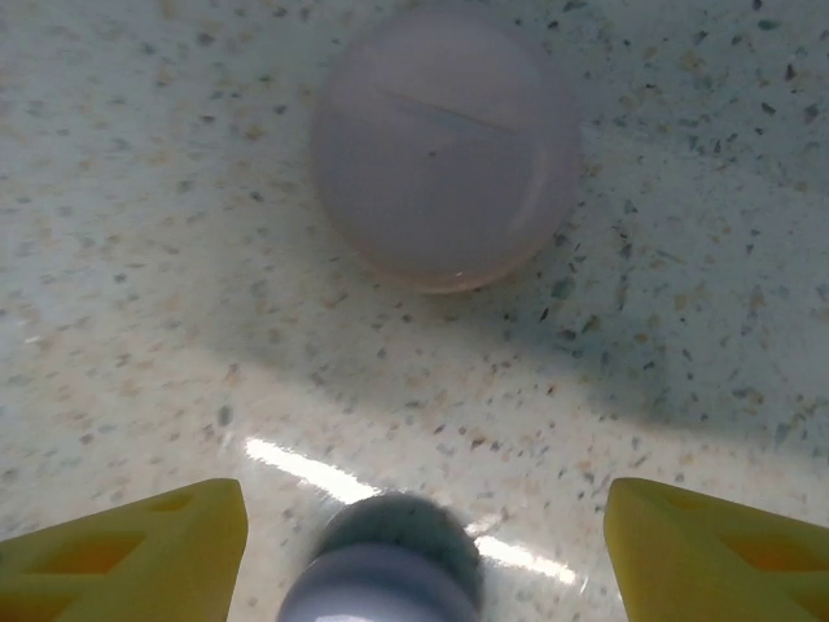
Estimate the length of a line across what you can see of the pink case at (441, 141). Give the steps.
Real size ≈ 4.9 cm
Edges: (355, 40), (537, 252)
Size in the image = √((537 − 355)² + (252 − 40)²) = 279 px
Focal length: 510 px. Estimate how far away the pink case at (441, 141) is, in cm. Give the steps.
Distance from the camera = focal length × real size / size in the image = 510 × 4.9 / 279 = 9.0 cm
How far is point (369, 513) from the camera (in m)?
0.124
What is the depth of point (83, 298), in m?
0.124
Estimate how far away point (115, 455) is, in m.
0.132
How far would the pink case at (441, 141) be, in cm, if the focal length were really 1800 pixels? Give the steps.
Distance from the camera = focal length × real size / size in the image = 1800 × 4.9 / 279 = 31.6 cm
